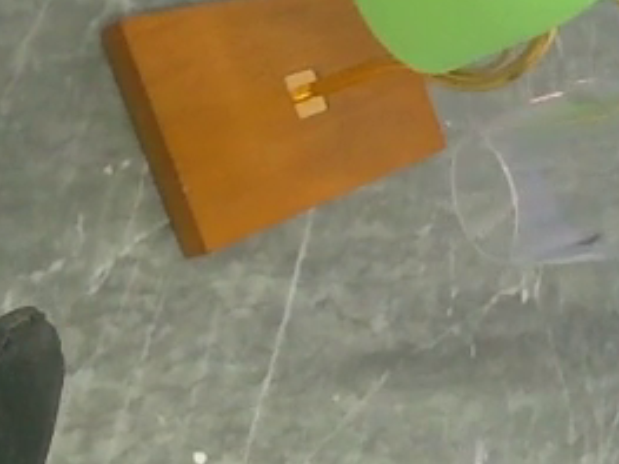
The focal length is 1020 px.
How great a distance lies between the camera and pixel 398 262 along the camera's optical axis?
2.047 ft

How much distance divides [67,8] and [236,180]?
0.381 feet

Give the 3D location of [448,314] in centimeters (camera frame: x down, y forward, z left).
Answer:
(5.2, 64.5, -9.0)

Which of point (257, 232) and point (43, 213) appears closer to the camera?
point (43, 213)

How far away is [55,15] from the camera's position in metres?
0.490

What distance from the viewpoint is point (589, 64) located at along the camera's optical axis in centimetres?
83.4

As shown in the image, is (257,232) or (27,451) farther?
(257,232)

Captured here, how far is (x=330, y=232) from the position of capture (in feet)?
1.931

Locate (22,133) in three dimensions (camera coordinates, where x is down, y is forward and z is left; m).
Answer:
(-0.045, 0.466, 0.128)

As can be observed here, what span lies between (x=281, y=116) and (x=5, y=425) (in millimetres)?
428

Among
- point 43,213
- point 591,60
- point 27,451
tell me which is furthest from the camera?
point 591,60

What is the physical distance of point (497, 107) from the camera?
0.729 m

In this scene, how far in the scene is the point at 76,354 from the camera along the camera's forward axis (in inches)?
18.25

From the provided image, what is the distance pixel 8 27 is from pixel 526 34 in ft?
0.800

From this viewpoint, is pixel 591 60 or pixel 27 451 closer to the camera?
pixel 27 451

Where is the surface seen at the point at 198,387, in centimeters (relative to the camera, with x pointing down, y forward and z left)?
(7.6, 50.5, 5.3)

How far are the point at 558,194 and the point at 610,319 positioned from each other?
1.453 feet

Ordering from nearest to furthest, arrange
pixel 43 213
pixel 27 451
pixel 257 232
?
pixel 27 451 → pixel 43 213 → pixel 257 232

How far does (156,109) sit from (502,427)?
320 mm

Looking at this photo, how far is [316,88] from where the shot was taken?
1.878 ft

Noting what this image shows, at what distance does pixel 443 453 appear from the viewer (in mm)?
618

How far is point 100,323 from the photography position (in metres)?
0.475

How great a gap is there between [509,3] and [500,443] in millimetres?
386
